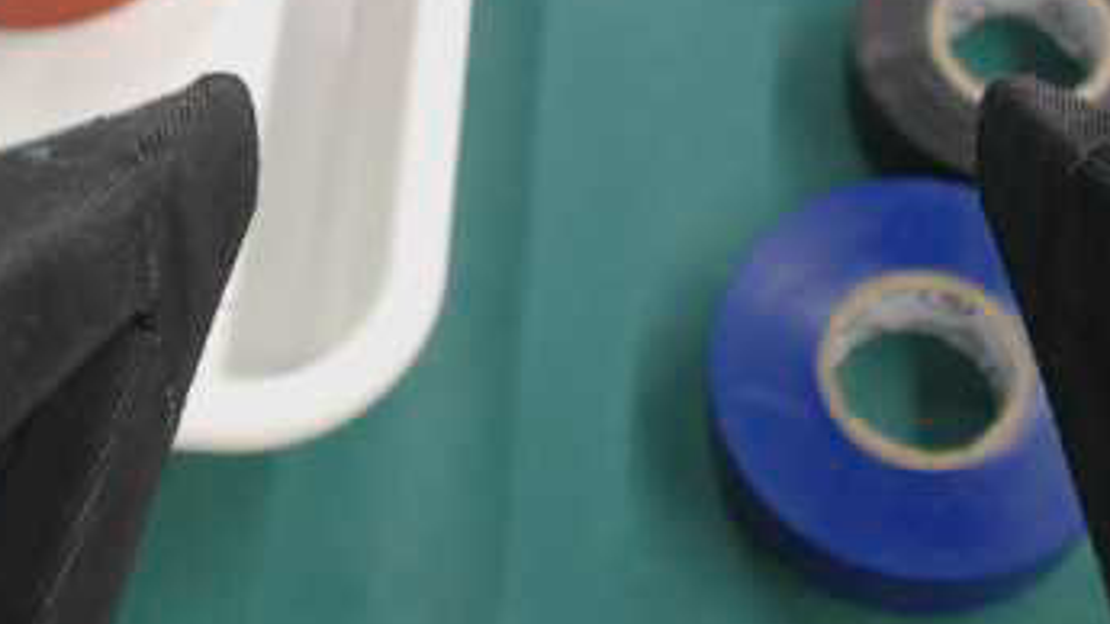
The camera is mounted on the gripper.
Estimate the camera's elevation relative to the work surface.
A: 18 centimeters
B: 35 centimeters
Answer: B
